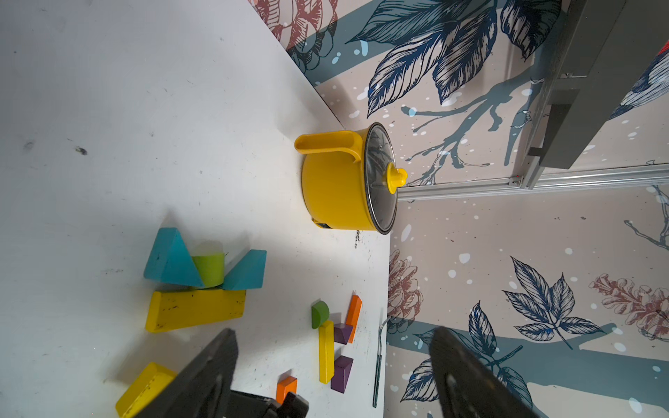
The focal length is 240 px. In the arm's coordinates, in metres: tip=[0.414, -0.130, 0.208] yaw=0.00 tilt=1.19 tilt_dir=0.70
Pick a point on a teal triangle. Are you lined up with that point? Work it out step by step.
Teal triangle: at (170, 266)
Where the gripper would land, going straight down: (116, 295)
Gap right in the image ≈ 0.021 m
Gap up in the image ≈ 0.020 m
Image right, in the arm's axes = (cos(yaw), sin(yaw)) = (cos(0.00), sin(0.00)) = (1.000, 0.000)
Image up, in the arm's axes = (-sin(yaw), cos(yaw)) = (0.000, 1.000)
Move = gap right * image right + gap up * image up = 0.021 * (1.000, 0.000) + 0.020 * (0.000, 1.000) = (0.021, 0.020) m
New position = tip + move = (0.414, -0.130) + (0.021, 0.020) = (0.435, -0.110) m
Length of the move = sqrt(0.021^2 + 0.020^2) = 0.029 m
Lined up (within 0.02 m)? 0.029 >= 0.02, so no
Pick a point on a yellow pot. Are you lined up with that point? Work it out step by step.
Yellow pot: at (351, 177)
Where the gripper would land, going straight down: (116, 295)
Gap right in the image ≈ 0.210 m
Gap up in the image ≈ 0.126 m
Image right, in the arm's axes = (cos(yaw), sin(yaw)) = (cos(0.00), sin(0.00)) = (1.000, 0.000)
Image up, in the arm's axes = (-sin(yaw), cos(yaw)) = (0.000, 1.000)
Move = gap right * image right + gap up * image up = 0.210 * (1.000, 0.000) + 0.126 * (0.000, 1.000) = (0.210, 0.126) m
New position = tip + move = (0.414, -0.130) + (0.210, 0.126) = (0.624, -0.004) m
Length of the move = sqrt(0.210^2 + 0.126^2) = 0.245 m
Lined up (within 0.02 m)? 0.245 >= 0.02, so no
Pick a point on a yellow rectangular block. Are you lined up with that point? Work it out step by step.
Yellow rectangular block: at (326, 330)
Where the gripper would land, going straight down: (116, 295)
Gap right in the image ≈ 0.300 m
Gap up in the image ≈ -0.101 m
Image right, in the arm's axes = (cos(yaw), sin(yaw)) = (cos(0.00), sin(0.00)) = (1.000, 0.000)
Image up, in the arm's axes = (-sin(yaw), cos(yaw)) = (0.000, 1.000)
Move = gap right * image right + gap up * image up = 0.300 * (1.000, 0.000) + (-0.101) * (0.000, 1.000) = (0.300, -0.101) m
New position = tip + move = (0.414, -0.130) + (0.300, -0.101) = (0.714, -0.231) m
Length of the move = sqrt(0.300^2 + (-0.101)^2) = 0.317 m
Lined up (within 0.02 m)? 0.317 >= 0.02, so no
